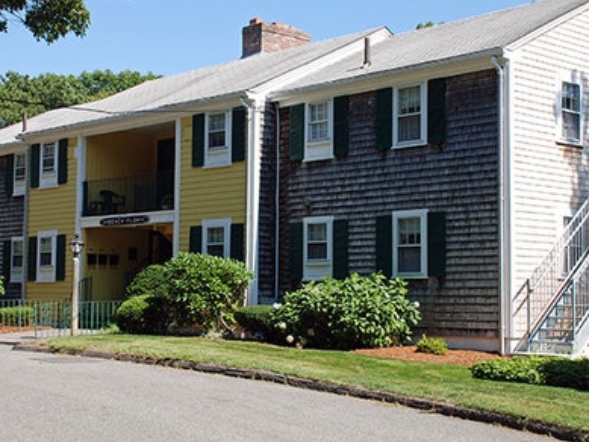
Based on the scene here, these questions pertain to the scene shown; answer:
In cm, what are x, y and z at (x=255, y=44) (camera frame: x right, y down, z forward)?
(-128, -574, 3179)

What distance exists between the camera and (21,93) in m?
58.5

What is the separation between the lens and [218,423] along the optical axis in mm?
10711

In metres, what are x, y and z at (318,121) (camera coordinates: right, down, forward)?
(0.57, -2.34, 23.08)

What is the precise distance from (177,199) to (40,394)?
42.5 feet

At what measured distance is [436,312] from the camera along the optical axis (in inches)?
795

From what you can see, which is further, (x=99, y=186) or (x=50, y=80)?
(x=50, y=80)

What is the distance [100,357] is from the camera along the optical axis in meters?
18.4

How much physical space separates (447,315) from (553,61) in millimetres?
5839

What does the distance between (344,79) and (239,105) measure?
3.19 meters

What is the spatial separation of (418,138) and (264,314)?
197 inches

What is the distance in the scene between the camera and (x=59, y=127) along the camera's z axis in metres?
29.5

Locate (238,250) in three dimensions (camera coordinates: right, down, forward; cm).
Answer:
(-136, 71, 2371)

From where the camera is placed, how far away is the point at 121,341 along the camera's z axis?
782 inches

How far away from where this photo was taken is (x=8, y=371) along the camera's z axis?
52.3 ft

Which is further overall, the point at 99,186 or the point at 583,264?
the point at 99,186

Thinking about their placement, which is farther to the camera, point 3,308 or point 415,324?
point 3,308

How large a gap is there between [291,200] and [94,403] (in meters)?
11.8

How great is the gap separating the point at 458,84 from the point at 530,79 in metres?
1.48

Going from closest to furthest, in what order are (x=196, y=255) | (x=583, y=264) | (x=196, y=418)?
1. (x=196, y=418)
2. (x=583, y=264)
3. (x=196, y=255)

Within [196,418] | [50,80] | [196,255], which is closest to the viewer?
[196,418]

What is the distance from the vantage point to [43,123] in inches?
1339

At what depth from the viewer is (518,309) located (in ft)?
62.6
